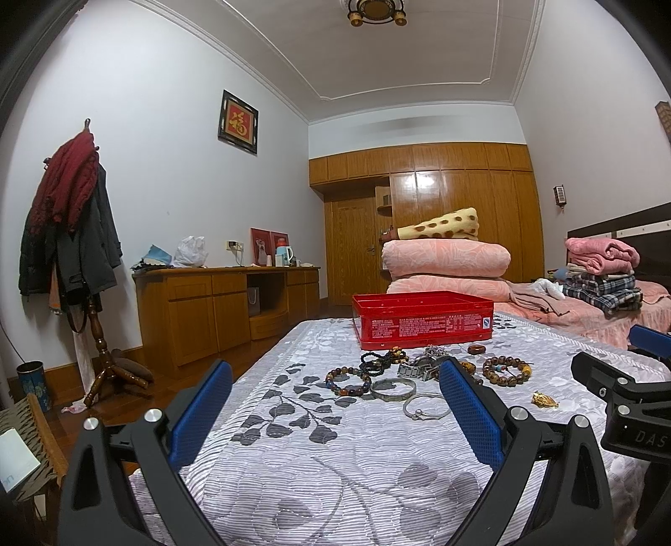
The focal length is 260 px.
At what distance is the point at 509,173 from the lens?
113.17 inches

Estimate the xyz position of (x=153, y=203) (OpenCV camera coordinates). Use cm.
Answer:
(-140.2, -63.7, 154.8)

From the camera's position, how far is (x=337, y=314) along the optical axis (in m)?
3.43

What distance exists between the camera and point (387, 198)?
3.73 metres

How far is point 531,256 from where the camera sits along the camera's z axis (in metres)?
2.86

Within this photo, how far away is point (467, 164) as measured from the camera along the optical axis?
309.8cm

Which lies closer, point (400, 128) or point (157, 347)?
point (157, 347)

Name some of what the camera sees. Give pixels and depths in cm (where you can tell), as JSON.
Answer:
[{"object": "red tin box", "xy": [421, 319], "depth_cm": 39.2}, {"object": "wooden desk", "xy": [218, 307], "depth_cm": 168.7}, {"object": "coat rack", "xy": [79, 252]}, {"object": "quilted table", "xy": [336, 454], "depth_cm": 15.1}, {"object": "wooden chair", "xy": [29, 445]}, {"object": "gold pendant", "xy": [544, 399]}]

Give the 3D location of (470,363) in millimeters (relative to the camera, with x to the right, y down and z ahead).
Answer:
(168, 97, 281)

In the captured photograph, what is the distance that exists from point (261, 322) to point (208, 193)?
129.7 centimetres

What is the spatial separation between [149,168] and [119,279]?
87.2 centimetres

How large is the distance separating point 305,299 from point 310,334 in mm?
2416

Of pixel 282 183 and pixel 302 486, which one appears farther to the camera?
pixel 282 183

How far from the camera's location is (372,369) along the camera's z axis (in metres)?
0.31

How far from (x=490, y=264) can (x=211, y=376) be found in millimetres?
1245

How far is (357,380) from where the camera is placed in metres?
0.28

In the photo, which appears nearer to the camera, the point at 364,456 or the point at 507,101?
the point at 364,456

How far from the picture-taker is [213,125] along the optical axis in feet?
6.59
